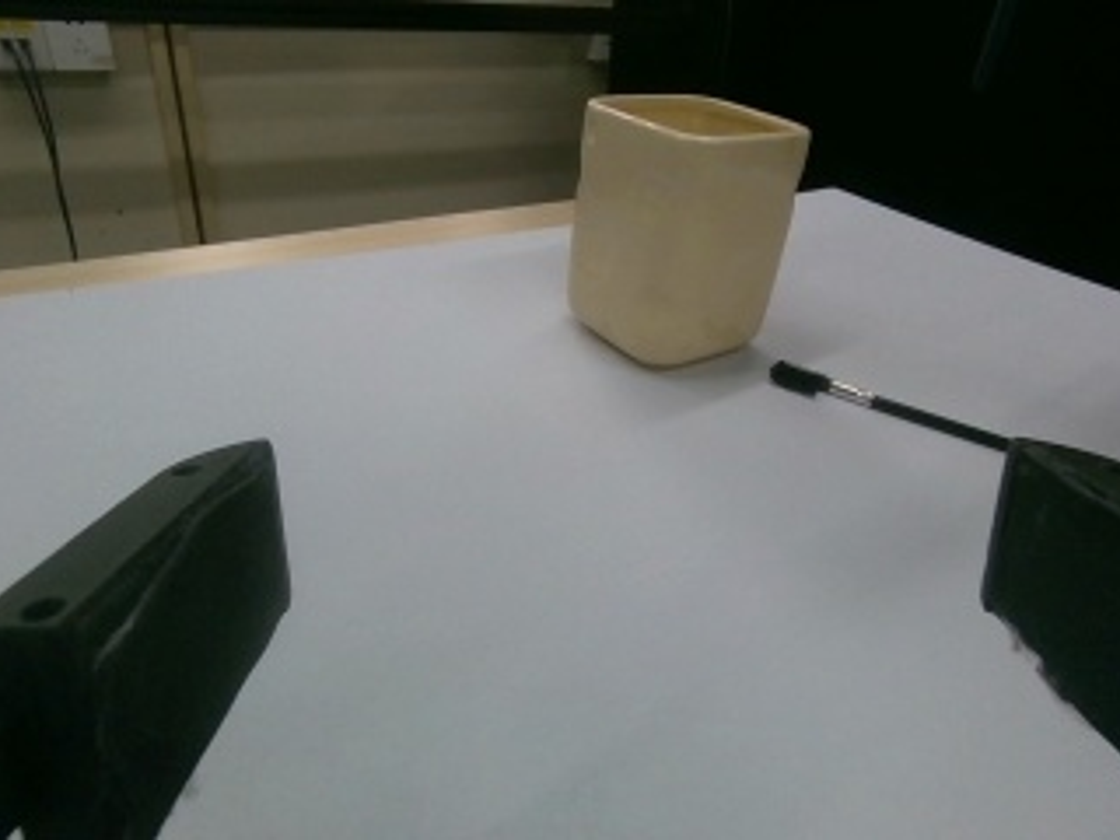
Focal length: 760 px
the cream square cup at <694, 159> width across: 9.8 centimetres
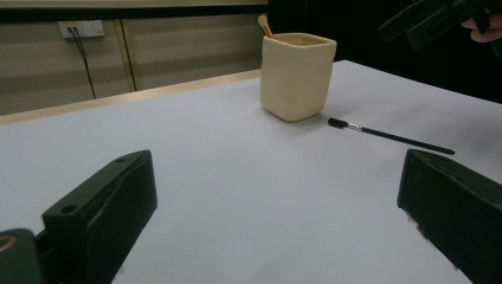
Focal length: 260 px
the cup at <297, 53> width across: 9.7 centimetres
